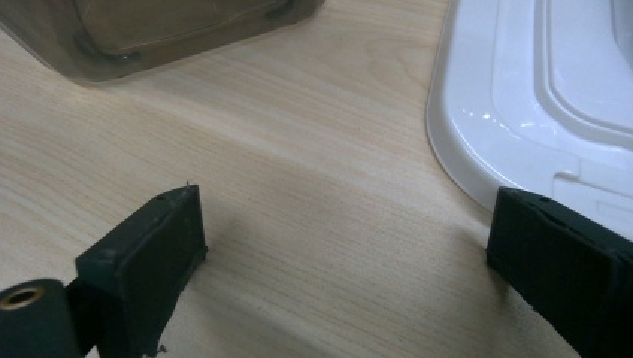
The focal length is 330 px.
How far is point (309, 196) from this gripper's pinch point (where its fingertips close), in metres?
0.01

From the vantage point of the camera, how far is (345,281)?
9.6cm

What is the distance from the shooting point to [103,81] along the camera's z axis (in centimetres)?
13.4

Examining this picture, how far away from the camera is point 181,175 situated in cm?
11.3

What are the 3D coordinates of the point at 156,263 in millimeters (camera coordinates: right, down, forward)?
(-32, 17, 64)

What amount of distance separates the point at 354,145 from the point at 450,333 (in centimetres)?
6.6

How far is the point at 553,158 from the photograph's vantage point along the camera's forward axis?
10.1 cm

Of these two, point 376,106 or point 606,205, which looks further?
point 376,106

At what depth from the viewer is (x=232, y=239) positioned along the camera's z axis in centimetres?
10.2

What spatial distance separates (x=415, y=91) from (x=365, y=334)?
0.302 ft

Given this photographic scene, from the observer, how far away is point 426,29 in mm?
148

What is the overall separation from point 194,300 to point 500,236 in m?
0.09

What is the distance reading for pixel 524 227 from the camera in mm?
73

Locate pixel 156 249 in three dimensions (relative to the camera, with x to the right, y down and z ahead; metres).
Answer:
(-0.032, 0.014, 0.064)

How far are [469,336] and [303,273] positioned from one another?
49 mm

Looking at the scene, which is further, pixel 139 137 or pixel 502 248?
pixel 139 137

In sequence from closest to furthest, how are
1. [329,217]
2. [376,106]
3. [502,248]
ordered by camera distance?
1. [502,248]
2. [329,217]
3. [376,106]

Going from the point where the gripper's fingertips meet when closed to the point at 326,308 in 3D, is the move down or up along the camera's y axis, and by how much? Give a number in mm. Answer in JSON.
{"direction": "down", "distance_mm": 30}

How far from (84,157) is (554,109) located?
0.17m

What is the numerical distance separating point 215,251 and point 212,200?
0.02 metres

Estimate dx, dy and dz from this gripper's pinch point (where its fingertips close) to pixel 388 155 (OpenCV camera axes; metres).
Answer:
(0.017, -0.015, 0.004)

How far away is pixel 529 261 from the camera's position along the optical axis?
73mm

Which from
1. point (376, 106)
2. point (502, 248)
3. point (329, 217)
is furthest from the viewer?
point (376, 106)

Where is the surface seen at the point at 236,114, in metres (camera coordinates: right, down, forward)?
(-0.031, -0.025, 0.125)

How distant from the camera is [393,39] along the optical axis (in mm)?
145

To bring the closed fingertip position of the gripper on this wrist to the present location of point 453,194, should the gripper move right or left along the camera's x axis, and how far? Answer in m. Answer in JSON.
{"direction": "right", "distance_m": 0.037}
